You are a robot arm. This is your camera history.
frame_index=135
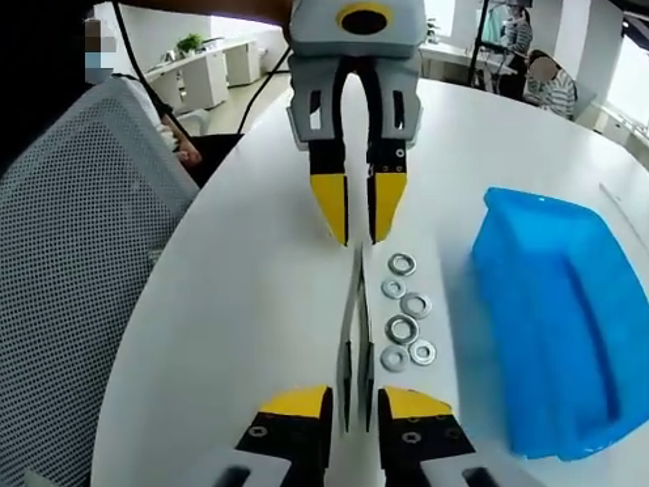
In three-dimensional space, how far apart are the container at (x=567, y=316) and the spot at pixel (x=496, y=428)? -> 10.6 centimeters.
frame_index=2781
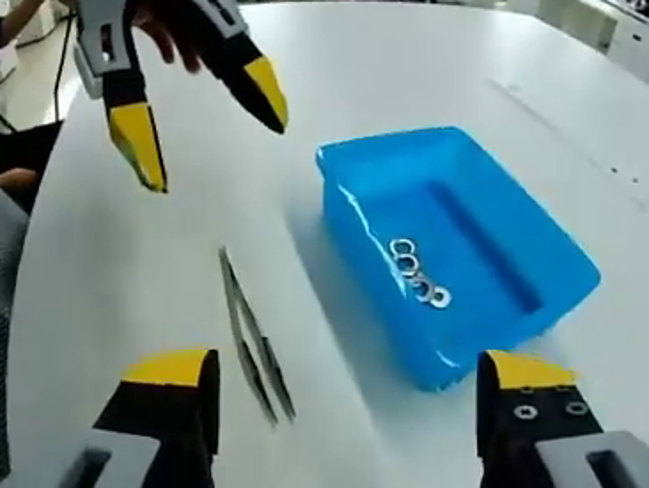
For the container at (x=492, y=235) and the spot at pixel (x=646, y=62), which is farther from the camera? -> The spot at pixel (x=646, y=62).
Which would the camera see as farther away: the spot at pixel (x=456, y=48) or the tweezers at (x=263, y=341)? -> The spot at pixel (x=456, y=48).
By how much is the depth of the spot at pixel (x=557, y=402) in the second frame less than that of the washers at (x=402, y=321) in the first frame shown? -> 8.5 centimeters.
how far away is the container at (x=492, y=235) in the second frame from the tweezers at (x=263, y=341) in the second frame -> 17.7 centimeters.
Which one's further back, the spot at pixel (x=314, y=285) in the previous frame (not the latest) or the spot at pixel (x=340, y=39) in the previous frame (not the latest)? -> The spot at pixel (x=314, y=285) in the previous frame (not the latest).
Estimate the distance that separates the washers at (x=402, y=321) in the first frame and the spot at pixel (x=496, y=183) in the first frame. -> 21.2 centimeters.
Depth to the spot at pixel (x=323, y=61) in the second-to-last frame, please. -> 15.0 centimeters.
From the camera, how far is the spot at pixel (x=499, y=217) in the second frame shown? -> 25.0 centimeters.
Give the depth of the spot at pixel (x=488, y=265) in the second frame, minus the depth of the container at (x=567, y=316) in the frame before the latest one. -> 11.0 centimeters.
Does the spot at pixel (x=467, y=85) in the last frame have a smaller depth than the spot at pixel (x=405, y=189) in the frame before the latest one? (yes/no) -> No.
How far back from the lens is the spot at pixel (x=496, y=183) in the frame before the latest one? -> 25.9 centimeters.
